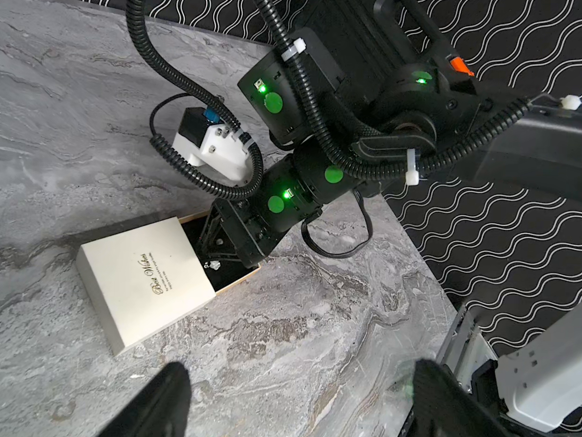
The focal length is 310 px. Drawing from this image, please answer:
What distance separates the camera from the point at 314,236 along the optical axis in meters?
0.52

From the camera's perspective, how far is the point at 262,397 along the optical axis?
0.35 metres

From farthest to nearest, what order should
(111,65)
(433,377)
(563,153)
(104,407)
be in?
(111,65) → (104,407) → (563,153) → (433,377)

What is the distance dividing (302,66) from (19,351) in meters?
0.29

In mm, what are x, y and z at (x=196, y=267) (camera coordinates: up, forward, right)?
(-46, 333, -97)

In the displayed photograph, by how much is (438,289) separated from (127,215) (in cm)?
61.4

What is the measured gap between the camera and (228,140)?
0.26 metres

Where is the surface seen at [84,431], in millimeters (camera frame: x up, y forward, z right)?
(-153, 257, -158)

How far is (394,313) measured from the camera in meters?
0.55

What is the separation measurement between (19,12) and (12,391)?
1.330 feet

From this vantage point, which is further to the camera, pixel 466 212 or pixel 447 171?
pixel 466 212

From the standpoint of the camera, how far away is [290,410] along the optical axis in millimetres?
361

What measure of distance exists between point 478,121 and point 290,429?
13.19 inches

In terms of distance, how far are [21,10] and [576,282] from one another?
95.0 centimetres

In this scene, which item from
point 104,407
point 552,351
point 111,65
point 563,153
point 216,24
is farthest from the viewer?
point 216,24

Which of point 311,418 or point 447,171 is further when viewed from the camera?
point 311,418

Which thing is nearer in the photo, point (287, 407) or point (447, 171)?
point (447, 171)

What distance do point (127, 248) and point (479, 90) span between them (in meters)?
0.32

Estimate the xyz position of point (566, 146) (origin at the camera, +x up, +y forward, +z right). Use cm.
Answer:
(4.4, 19.4, 17.9)

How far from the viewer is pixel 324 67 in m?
0.22

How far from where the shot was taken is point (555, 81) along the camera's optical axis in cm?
52.3

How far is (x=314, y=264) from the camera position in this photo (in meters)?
0.49

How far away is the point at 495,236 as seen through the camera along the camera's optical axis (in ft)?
2.10
